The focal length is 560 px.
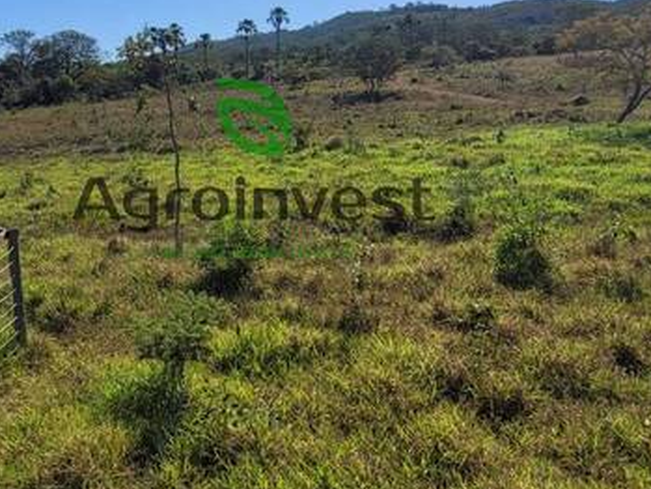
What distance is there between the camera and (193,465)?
12.6ft

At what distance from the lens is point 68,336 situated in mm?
5853

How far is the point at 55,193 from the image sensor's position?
14.1 meters

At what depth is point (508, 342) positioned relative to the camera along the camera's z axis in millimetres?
5444

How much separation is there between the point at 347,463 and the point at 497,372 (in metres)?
1.64

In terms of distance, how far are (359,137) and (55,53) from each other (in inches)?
2538

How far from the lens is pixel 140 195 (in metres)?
13.0

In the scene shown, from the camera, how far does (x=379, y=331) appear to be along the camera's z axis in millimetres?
5647

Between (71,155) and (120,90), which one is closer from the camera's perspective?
(71,155)

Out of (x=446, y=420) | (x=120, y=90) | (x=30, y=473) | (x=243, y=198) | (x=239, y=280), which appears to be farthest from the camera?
(x=120, y=90)

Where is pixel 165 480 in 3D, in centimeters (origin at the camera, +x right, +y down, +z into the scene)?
(-104, 149, 368)

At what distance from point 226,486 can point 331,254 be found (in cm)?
482

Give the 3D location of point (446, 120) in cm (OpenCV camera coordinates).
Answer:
(613, -651, 2913)

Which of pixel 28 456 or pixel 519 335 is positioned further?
pixel 519 335

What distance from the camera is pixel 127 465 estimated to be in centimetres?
379

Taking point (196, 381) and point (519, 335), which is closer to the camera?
point (196, 381)

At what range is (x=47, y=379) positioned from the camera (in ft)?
15.9

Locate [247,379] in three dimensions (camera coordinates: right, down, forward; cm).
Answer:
(-69, 112, 487)

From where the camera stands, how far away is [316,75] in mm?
57114

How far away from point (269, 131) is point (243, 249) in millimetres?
15382

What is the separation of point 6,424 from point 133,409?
0.94 m

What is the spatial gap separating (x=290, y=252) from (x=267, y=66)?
220ft

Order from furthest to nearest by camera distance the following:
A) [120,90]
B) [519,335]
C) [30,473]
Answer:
1. [120,90]
2. [519,335]
3. [30,473]
